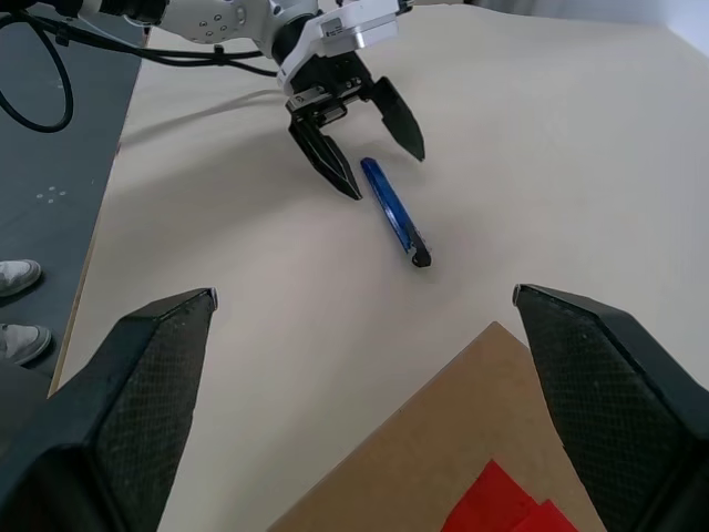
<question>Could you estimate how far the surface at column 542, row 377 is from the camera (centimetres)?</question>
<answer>9.0</answer>
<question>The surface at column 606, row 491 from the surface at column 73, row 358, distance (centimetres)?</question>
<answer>25.5</answer>
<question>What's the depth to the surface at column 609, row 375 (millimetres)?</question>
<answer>67</answer>
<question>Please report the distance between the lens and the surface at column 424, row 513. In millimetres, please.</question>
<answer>147</answer>
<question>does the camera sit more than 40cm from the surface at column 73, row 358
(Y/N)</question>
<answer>N</answer>
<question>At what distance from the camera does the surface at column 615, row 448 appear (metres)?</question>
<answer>0.066</answer>
